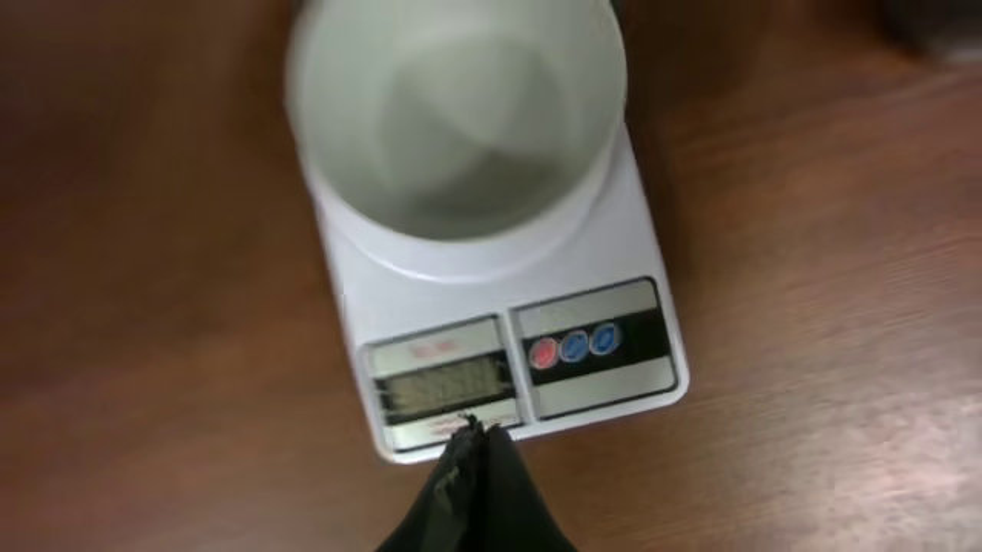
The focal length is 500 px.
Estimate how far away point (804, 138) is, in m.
0.246
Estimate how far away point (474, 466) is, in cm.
7.5
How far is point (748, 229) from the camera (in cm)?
24.6
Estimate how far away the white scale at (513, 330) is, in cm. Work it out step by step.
Actual size ≈ 15.2 cm
Opposite edges: (343, 319), (656, 246)
Size in the image = sqrt((656 - 343)^2 + (319 - 246)^2) = 321 px
Distance = focal length * actual size / size in the image = 500 * 15.2 / 321 = 23.7 cm
